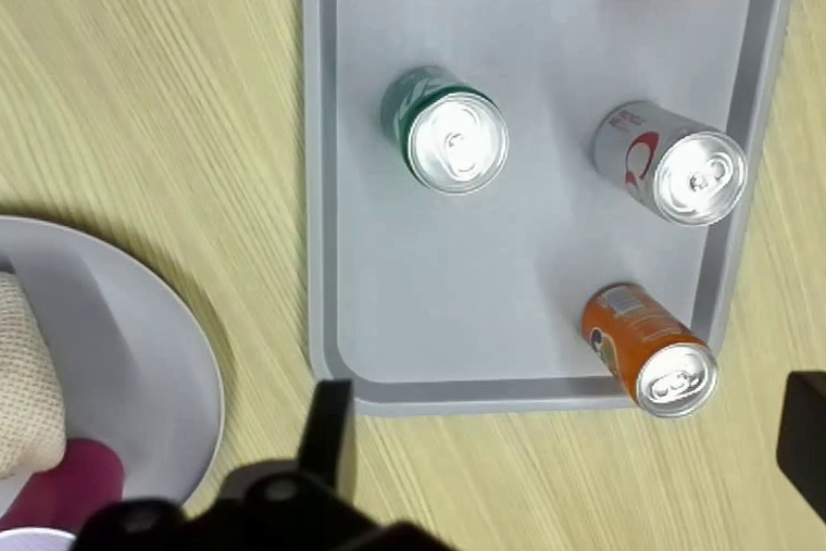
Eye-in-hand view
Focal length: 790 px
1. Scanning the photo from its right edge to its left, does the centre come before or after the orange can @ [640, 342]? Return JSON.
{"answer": "after"}
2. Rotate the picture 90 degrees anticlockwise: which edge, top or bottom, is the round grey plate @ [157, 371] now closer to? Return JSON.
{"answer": "bottom"}
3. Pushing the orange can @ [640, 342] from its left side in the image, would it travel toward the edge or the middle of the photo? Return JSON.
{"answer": "the edge"}
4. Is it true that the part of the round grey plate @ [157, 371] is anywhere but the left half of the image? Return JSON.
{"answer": "no"}
